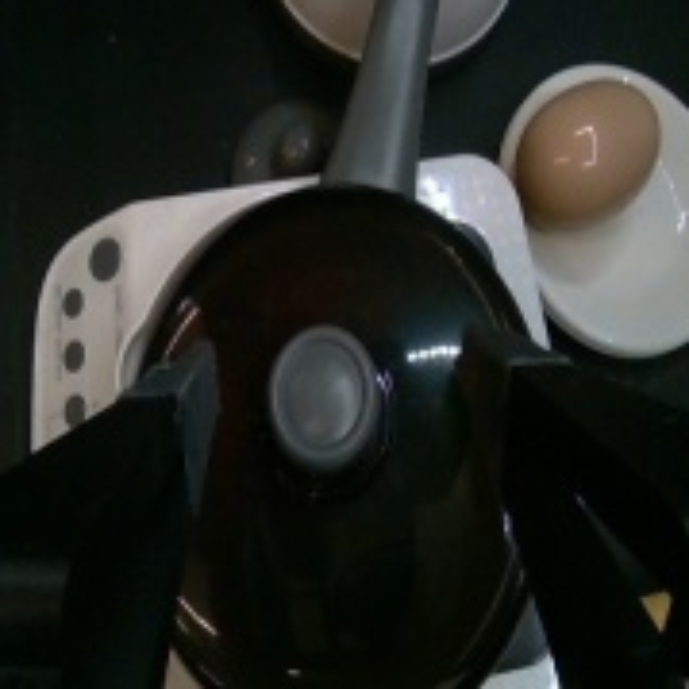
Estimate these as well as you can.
Quick one: depth of the pot lid at (394,586), in cm? Number only.
13.7
Between the pot lid at (394,586) and the brown egg at (598,144), how far is it, in cm? Number only.
17.9
If you measured from the camera, would the brown egg at (598,144) or the point at (209,656) be closer?
point at (209,656)
